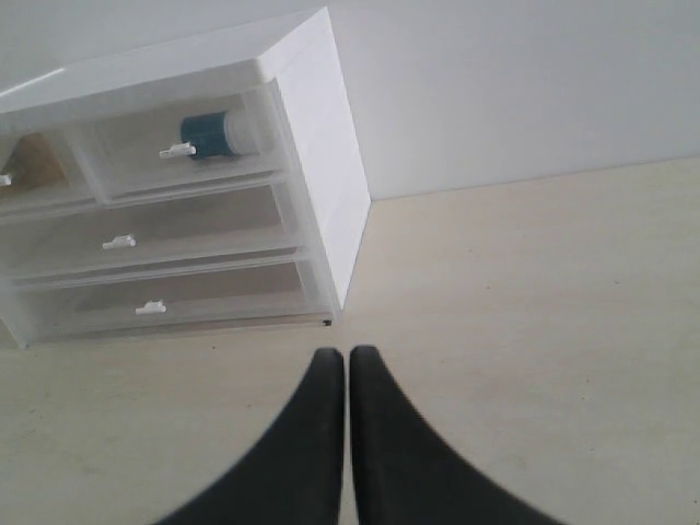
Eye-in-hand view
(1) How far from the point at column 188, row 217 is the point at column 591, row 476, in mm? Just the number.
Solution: 373
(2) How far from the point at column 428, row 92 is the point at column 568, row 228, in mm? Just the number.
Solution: 216
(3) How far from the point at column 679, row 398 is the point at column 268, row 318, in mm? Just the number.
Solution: 336
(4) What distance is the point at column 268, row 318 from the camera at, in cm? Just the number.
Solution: 51.8
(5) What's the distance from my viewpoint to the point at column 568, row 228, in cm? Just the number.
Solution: 54.6
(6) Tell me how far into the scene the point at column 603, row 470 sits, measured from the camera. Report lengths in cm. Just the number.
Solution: 31.3
